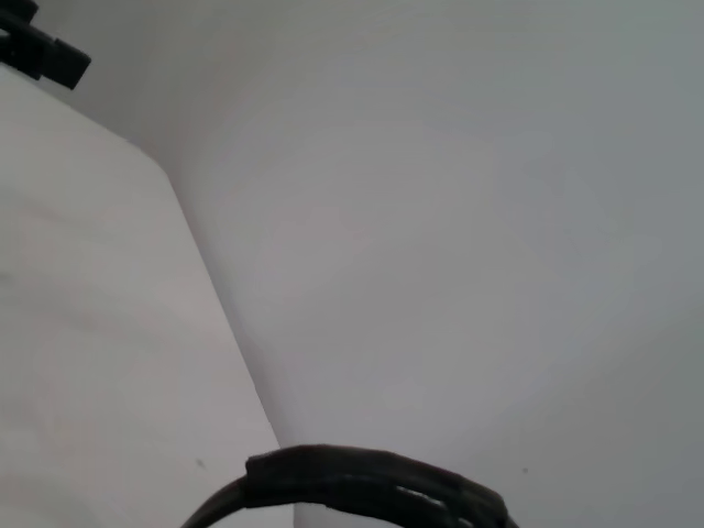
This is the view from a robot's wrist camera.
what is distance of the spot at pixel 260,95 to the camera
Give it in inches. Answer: 28 in
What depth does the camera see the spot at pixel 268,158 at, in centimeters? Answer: 66 cm
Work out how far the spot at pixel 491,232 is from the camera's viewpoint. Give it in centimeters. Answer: 49 cm
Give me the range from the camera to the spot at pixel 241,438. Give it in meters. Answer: 0.48 m
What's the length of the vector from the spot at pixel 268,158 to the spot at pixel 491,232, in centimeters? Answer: 26 cm
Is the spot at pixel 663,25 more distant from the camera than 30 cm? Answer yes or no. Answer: yes
